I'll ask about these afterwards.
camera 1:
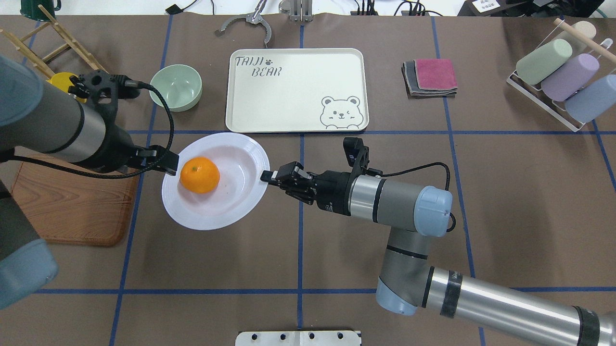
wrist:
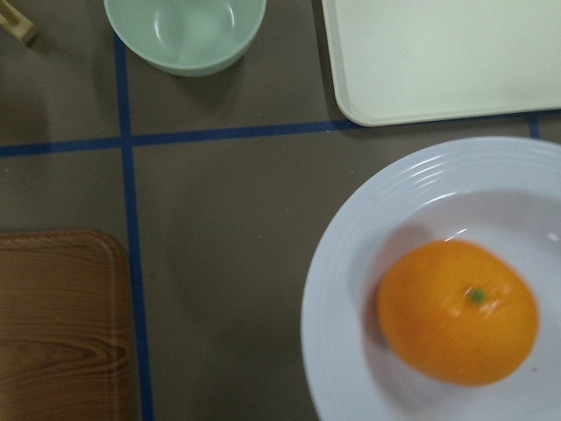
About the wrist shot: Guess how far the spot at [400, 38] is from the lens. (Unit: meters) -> 0.405 meters
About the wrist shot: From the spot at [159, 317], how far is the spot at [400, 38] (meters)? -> 0.354 meters
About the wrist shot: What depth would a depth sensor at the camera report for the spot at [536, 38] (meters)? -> 0.418 meters
